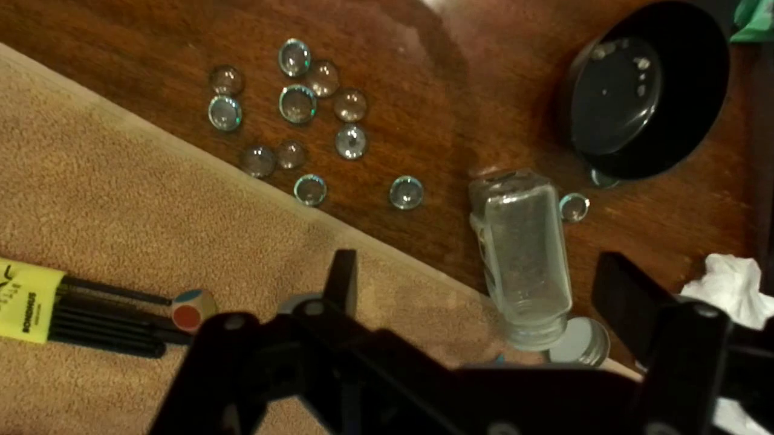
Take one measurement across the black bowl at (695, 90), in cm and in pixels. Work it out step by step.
Actual size ≈ 8.1 cm
Edges: (606, 32), (691, 152)
Size in pixels = √((691 − 606)² + (152 − 32)²) = 147 px
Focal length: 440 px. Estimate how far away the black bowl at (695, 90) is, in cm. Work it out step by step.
Depth = focal length × actual size / size in pixels = 440 × 8.1 / 147 = 24.2 cm
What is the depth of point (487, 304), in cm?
29.6
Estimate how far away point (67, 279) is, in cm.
26.8
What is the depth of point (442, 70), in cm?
25.6
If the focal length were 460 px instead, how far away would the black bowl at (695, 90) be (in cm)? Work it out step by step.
Depth = focal length × actual size / size in pixels = 460 × 8.1 / 147 = 25.3 cm
